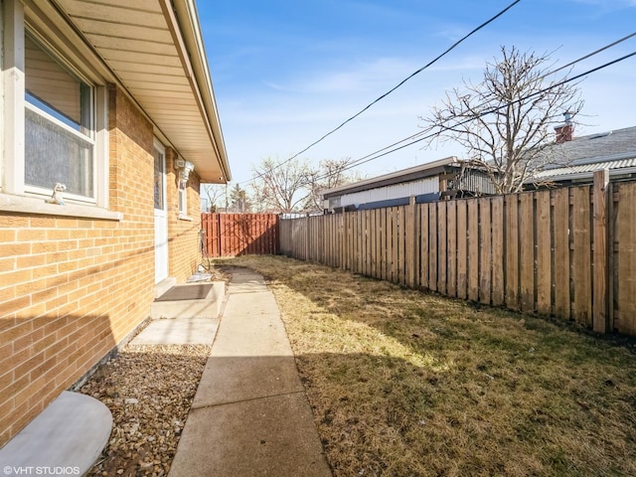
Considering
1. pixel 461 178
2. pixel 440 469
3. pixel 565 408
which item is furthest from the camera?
pixel 461 178

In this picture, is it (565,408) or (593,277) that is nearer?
(565,408)

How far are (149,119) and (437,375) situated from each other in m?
4.78

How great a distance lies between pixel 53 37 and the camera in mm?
2279

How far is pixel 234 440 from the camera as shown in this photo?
1819mm

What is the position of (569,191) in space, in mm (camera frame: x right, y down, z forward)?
(2996, -561, 3600)

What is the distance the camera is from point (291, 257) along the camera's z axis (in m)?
13.1

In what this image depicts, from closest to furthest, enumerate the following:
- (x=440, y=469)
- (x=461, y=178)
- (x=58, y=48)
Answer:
(x=440, y=469), (x=58, y=48), (x=461, y=178)

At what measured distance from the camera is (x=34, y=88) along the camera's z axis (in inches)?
83.7

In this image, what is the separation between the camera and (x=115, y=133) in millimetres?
3152

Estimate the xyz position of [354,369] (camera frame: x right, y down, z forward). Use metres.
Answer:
(0.32, 1.16, 2.68)

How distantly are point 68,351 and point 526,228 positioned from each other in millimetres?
5071

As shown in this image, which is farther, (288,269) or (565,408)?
(288,269)

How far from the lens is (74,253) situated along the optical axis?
2354 mm

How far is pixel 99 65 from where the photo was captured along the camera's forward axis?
9.18ft

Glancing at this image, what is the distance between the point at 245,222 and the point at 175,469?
13435 mm

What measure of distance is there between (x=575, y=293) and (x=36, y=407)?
198 inches

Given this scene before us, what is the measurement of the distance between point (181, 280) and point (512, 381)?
6.02 metres

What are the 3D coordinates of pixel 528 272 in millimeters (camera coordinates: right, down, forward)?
(2799, 457, 4031)

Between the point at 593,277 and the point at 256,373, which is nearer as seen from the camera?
the point at 256,373

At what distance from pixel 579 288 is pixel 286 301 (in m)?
4.06

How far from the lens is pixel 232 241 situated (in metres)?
14.4

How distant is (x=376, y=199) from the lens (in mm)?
11938
